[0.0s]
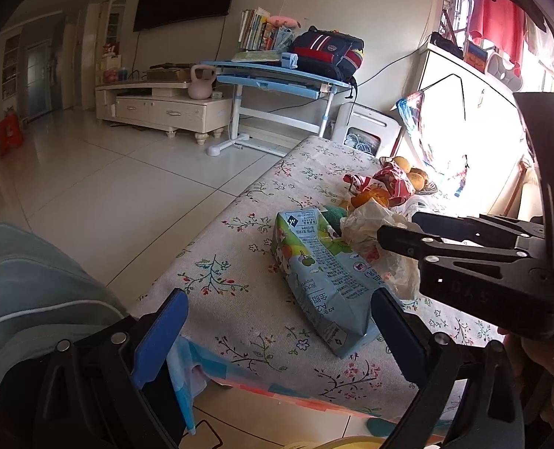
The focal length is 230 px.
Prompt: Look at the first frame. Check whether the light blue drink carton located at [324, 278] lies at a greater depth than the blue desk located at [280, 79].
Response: nope

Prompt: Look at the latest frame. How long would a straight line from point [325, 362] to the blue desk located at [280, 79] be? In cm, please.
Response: About 115.5 cm apart.

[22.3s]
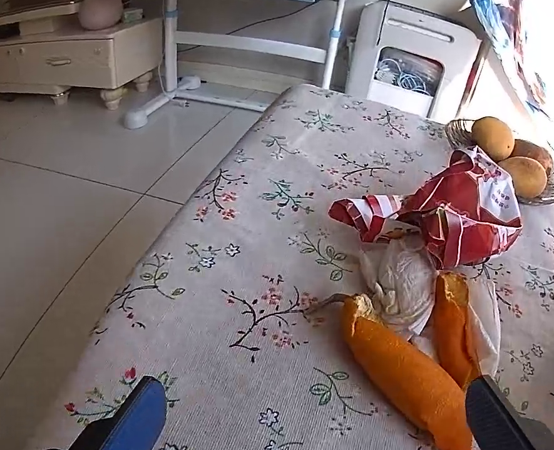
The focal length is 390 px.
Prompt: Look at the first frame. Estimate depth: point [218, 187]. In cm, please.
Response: About 105.9 cm.

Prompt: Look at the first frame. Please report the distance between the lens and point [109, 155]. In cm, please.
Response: Roughly 115.8 cm.

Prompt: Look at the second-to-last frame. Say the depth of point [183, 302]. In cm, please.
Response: Point [183, 302] sits about 10.3 cm away.

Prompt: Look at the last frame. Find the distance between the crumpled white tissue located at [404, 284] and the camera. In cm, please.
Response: Maybe 18.8 cm.

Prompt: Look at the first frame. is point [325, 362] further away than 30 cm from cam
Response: nope

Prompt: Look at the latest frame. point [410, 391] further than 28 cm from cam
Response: nope

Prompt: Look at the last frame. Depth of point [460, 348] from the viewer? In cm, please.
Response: 16.5 cm.

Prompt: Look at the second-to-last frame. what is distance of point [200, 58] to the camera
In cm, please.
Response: Somewhere near 135.9 cm.

